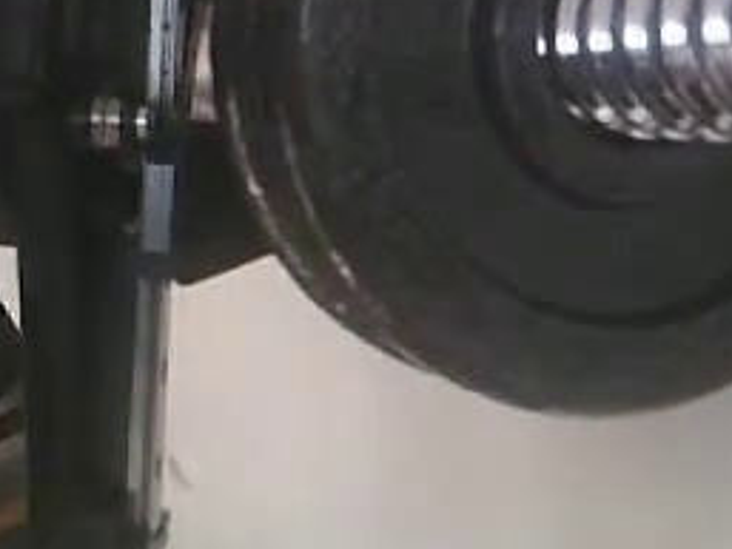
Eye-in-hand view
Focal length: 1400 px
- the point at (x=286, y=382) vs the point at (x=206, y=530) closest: The point at (x=286, y=382).
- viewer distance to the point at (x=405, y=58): 6 inches.
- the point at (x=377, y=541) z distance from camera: 16 inches.
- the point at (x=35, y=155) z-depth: 8 inches.
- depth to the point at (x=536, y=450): 13 inches.
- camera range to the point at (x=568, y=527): 12 inches.
